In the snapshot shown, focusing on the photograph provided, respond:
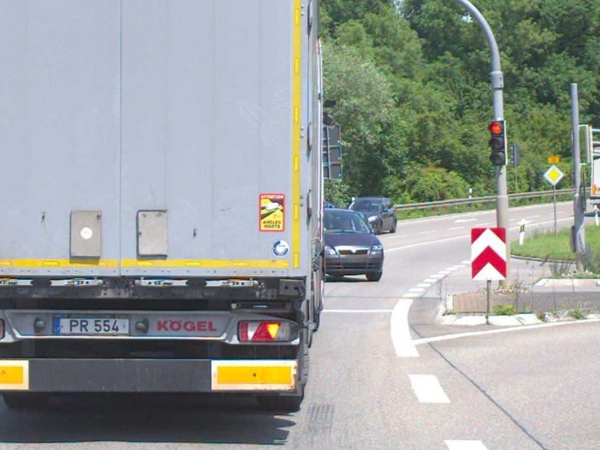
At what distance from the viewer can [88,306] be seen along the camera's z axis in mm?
16671

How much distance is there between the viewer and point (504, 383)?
20.1 m

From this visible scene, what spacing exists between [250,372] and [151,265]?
966 mm

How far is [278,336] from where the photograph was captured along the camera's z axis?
14.1 meters

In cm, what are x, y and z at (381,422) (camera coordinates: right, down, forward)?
(62, 149, 1620)

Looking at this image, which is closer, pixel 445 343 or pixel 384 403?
pixel 384 403

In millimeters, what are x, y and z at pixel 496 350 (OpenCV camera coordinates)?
(2291, 1459, 24981)

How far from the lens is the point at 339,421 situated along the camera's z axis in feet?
53.9

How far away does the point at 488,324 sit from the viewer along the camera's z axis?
30248 mm

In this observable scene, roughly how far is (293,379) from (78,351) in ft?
5.48

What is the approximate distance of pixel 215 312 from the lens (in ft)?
57.1

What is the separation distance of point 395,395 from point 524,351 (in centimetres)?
690

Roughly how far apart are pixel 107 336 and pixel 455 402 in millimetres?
4587

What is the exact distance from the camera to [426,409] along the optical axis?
56.9ft

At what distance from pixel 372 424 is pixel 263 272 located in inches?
103

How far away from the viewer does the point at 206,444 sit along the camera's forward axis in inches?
571

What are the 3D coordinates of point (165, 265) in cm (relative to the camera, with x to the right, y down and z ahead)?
(-89, 26, 1403)

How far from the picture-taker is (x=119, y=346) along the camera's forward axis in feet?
48.0

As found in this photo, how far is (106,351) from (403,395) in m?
4.30
